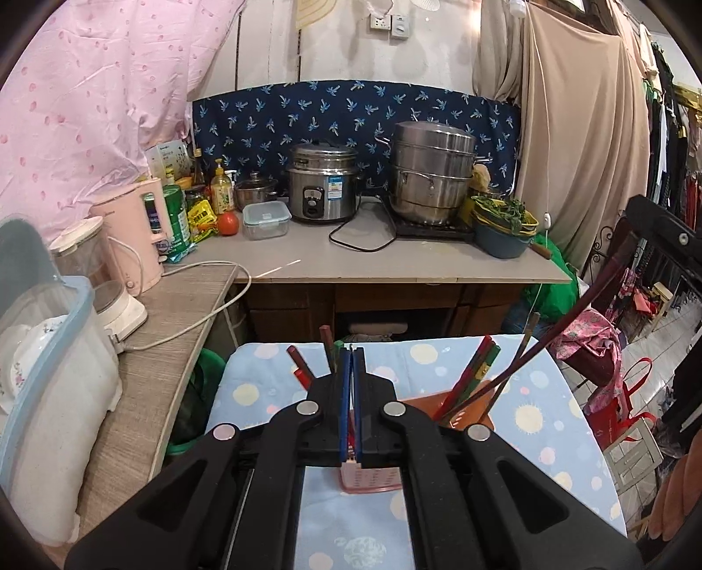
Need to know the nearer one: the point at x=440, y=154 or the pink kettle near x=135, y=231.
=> pink kettle near x=135, y=231
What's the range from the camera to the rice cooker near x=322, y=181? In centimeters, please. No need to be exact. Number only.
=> 81
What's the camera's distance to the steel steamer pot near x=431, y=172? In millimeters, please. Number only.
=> 730
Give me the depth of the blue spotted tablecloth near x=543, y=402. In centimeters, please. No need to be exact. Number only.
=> 38
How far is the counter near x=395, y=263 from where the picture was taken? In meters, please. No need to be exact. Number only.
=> 0.72
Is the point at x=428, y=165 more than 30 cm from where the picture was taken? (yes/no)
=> Yes.
